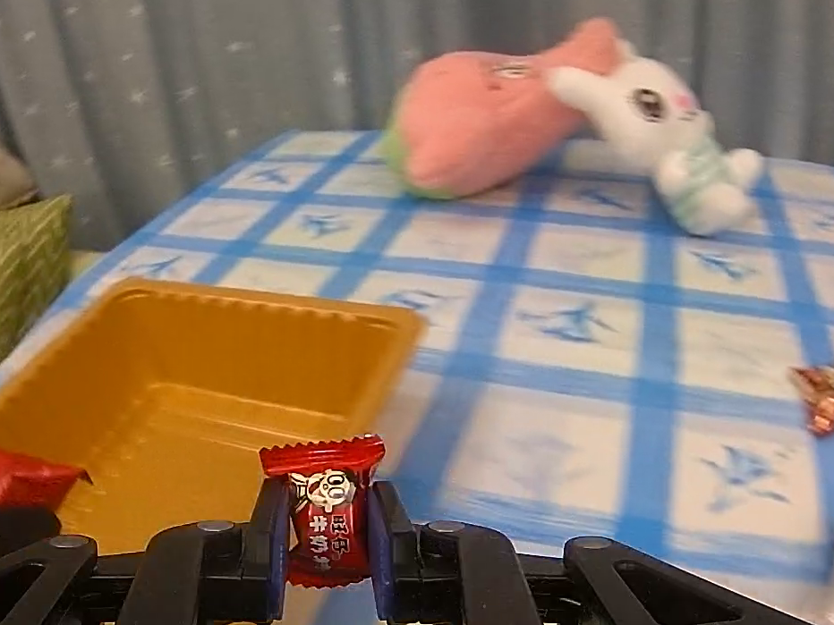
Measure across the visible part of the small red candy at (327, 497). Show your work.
Actual span: about 2.9 cm
Edges: (321, 443), (338, 586)
Span in pixels = sqrt((338 - 321)^2 + (586 - 443)^2) = 144 px
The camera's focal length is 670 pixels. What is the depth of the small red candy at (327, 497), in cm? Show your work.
Distance from the camera = focal length * actual span / span in pixels = 670 * 2.9 / 144 = 13.5 cm
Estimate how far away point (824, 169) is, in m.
0.584
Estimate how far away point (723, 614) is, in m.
0.066
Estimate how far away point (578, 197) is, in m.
0.588
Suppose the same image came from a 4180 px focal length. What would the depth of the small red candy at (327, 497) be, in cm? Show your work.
Distance from the camera = focal length * actual span / span in pixels = 4180 * 2.9 / 144 = 84.2 cm
